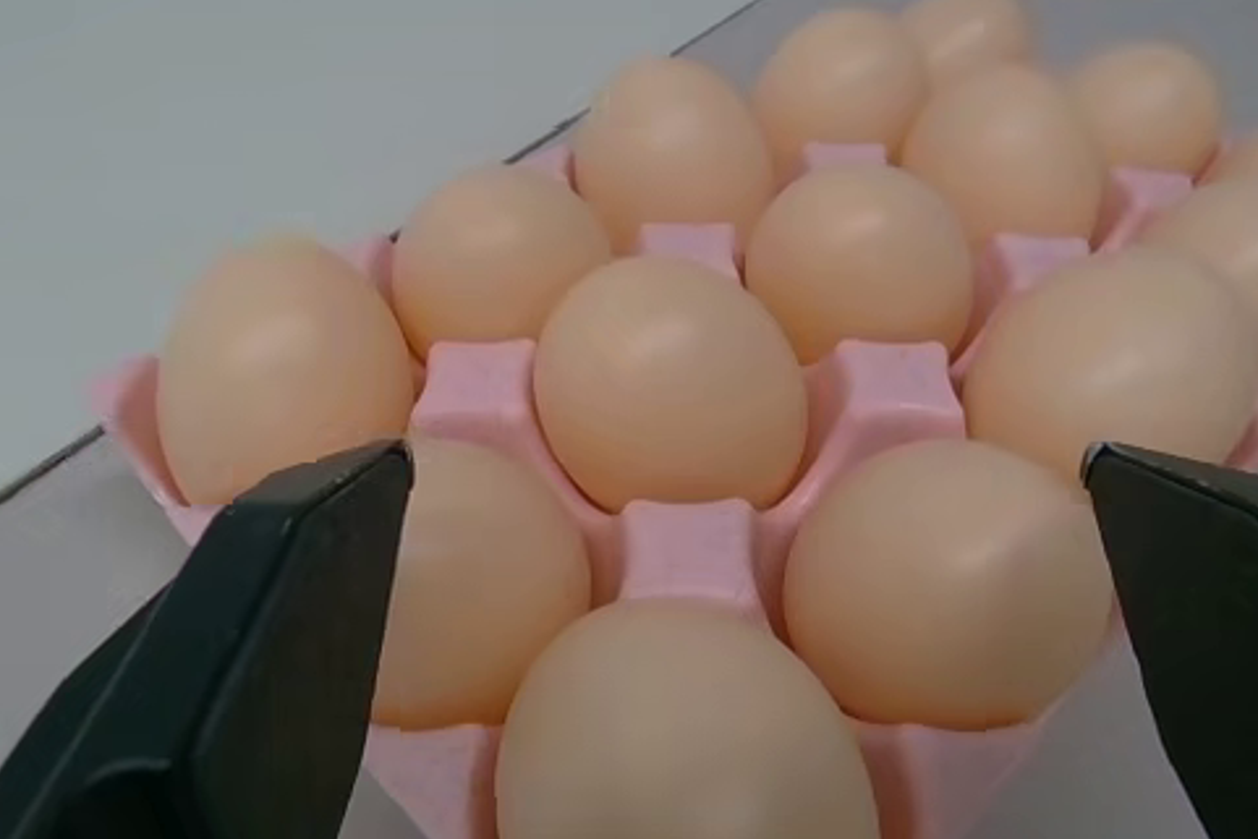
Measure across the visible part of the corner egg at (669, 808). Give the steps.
Actual size ≈ 4.0 cm
Opposite edges: (498, 808), (874, 808)
Apparent size = 874 - 498 = 376 px
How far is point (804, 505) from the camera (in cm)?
15.3
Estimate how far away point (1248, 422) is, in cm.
15.5
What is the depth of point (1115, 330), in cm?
15.0
